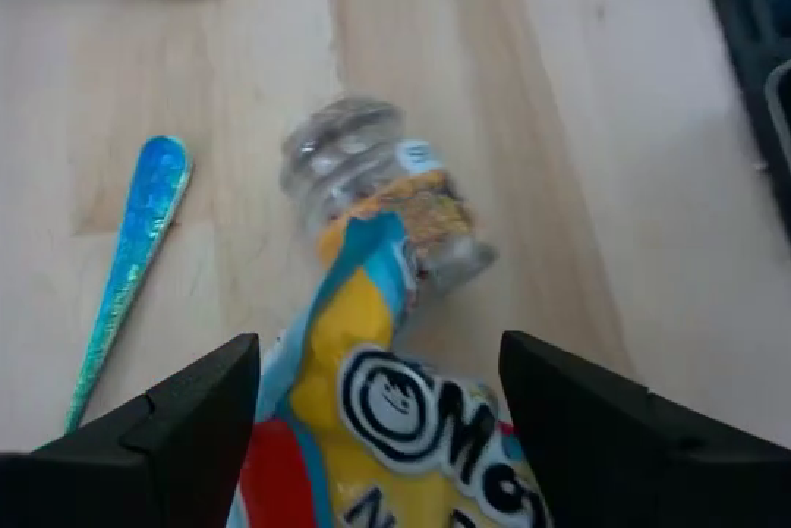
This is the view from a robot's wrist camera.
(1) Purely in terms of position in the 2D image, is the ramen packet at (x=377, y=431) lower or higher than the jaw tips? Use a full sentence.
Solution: The ramen packet at (x=377, y=431) is lower in the 2D image.
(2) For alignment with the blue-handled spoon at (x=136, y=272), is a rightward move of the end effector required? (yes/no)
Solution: No.
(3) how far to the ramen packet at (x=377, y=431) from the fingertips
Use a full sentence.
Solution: From the fingertips, the distance to the ramen packet at (x=377, y=431) comes to 2.6 centimetres.
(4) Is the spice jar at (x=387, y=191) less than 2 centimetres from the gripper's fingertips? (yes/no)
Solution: No.
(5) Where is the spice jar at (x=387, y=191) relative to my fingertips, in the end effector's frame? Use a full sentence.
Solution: Using the gripper's own axes, the move from the fingertips to the spice jar at (x=387, y=191) is 0.1 centimetres right, 3.4 centimetres up and 1.5 centimetres forward.
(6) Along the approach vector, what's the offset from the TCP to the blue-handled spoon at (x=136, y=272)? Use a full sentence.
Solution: To be level with the blue-handled spoon at (x=136, y=272), the gripper must still advance 3.7 centimetres.
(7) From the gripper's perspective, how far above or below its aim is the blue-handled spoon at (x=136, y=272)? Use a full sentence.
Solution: In the gripper frame, the vertical correction needed to align with the blue-handled spoon at (x=136, y=272) is 0.6 centimetres up.
